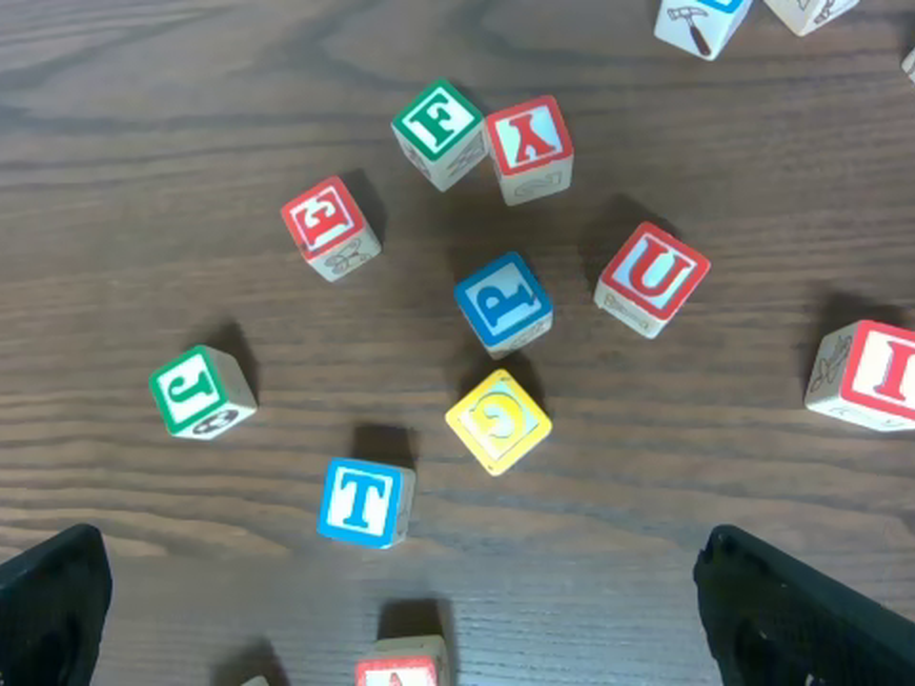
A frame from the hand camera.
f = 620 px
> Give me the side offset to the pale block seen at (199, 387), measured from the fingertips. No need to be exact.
Something like 8 centimeters left.
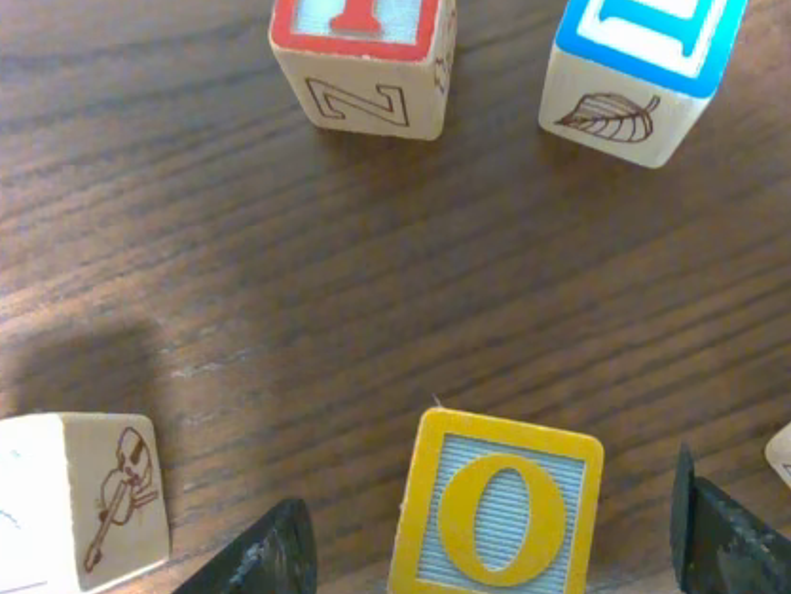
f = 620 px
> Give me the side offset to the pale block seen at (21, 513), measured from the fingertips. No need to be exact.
Something like 7 centimeters left.
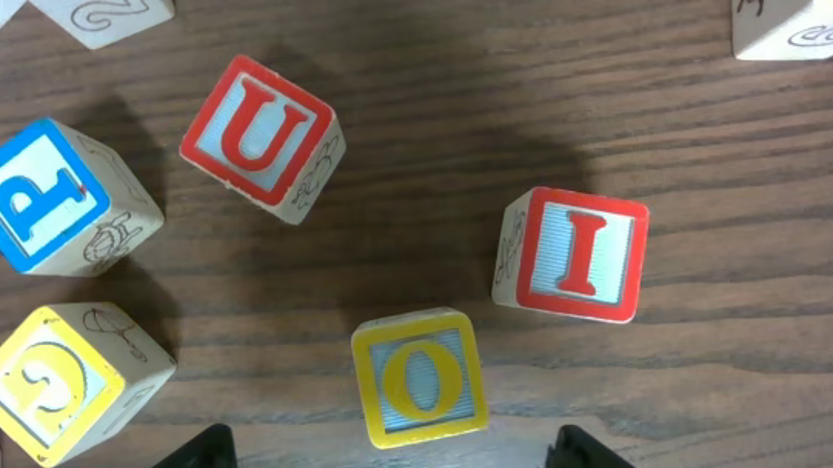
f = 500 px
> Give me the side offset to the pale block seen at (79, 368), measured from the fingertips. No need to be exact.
Something like 8 centimeters left.
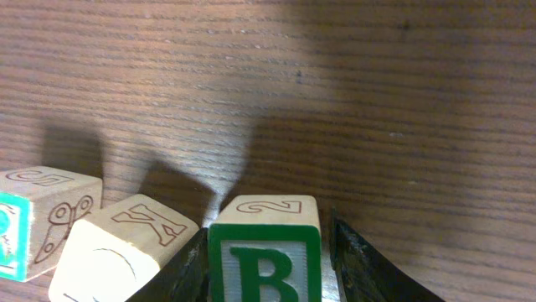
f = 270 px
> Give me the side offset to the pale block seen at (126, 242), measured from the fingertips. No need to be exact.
Something like 4 centimeters left.
